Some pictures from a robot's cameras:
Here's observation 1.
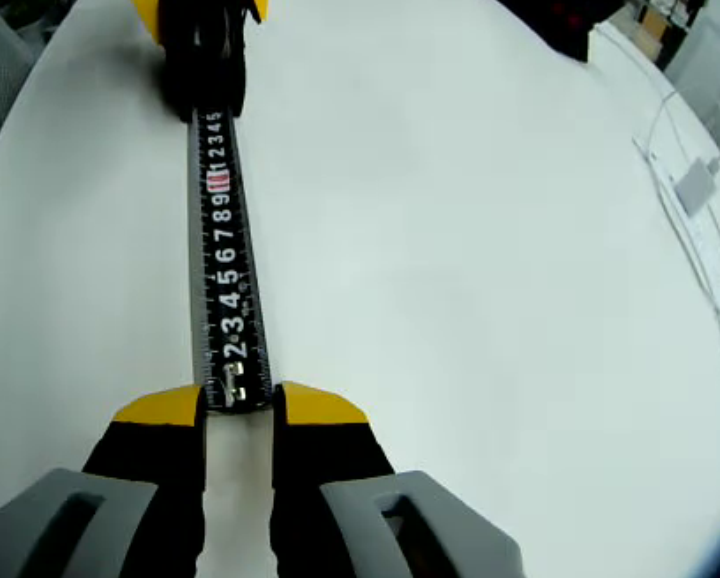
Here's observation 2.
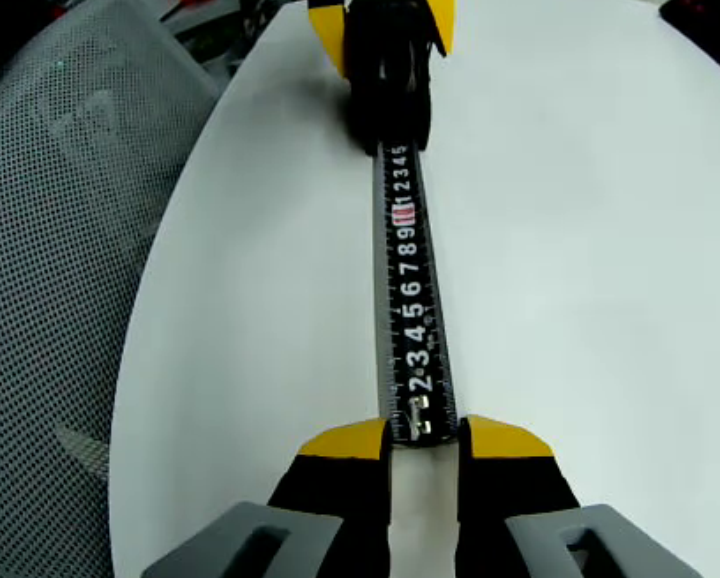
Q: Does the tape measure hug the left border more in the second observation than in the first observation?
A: no
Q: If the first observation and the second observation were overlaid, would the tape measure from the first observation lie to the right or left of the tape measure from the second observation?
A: left
